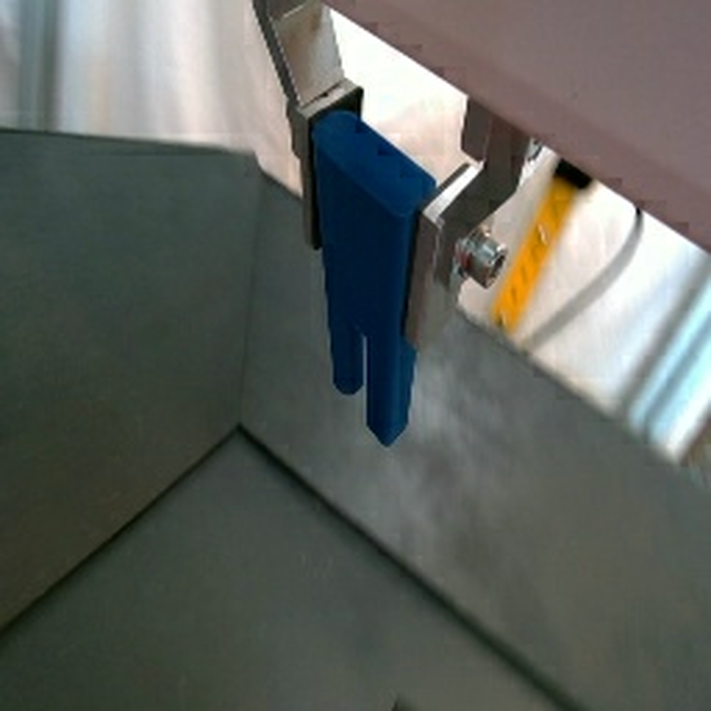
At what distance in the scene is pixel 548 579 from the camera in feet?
1.272

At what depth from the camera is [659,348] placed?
19.20 inches

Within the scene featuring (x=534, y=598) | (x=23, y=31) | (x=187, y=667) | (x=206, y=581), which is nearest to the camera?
(x=187, y=667)

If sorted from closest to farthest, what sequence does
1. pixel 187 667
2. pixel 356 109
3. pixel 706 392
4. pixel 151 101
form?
pixel 356 109 < pixel 187 667 < pixel 706 392 < pixel 151 101

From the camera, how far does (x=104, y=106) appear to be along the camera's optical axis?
2.244 feet

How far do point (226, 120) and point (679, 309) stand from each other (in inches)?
23.35

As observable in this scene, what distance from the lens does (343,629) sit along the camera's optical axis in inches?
13.04

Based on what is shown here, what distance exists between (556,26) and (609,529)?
0.427 metres

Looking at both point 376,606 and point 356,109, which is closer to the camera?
point 356,109

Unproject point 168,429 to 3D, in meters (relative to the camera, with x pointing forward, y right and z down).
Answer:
(0.349, -0.145, 0.043)

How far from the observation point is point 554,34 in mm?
65

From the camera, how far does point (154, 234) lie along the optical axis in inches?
14.18

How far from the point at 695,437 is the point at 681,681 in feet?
0.684

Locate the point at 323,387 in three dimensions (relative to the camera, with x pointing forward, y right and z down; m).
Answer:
(0.437, -0.024, 0.022)

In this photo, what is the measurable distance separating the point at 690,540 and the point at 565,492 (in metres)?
0.116

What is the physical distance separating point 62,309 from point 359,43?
402 millimetres

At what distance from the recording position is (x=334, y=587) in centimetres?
35.5

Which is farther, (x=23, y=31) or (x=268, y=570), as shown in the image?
(x=23, y=31)

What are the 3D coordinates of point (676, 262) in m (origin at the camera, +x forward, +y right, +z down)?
(0.467, 0.357, -0.078)

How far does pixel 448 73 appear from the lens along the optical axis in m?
0.079

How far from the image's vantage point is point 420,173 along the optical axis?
0.113 m

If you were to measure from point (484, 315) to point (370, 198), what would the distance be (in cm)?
42.7

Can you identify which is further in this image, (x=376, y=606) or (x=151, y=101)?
(x=151, y=101)
